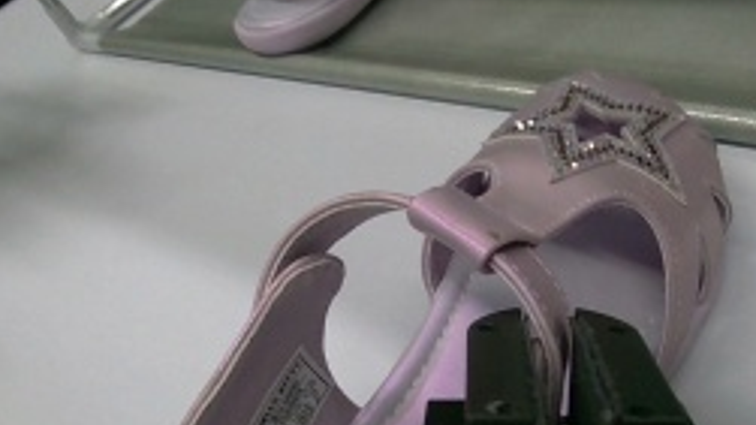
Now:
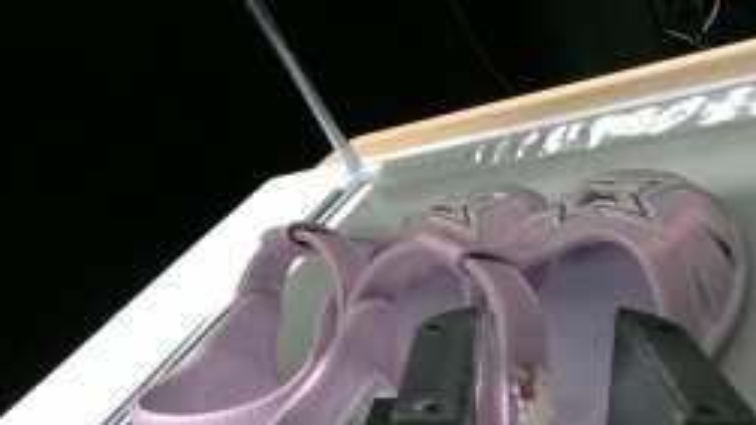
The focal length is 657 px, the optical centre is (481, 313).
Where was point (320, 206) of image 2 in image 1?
out of view
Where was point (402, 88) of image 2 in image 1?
out of view
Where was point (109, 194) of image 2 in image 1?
out of view
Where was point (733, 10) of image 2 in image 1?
out of view
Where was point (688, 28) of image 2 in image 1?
out of view
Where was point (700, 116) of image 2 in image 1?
out of view
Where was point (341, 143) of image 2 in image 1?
out of view
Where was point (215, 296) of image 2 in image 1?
out of view
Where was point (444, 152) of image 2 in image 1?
out of view
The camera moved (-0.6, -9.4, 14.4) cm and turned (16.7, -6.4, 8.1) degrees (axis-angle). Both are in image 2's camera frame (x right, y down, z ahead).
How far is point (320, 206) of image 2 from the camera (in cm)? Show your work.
In image 1: out of view, so can't triangulate
Depth by eye ≈ 42.7 cm
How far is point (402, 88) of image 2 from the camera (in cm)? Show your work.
In image 1: out of view, so can't triangulate
Depth by eye ≈ 149.4 cm
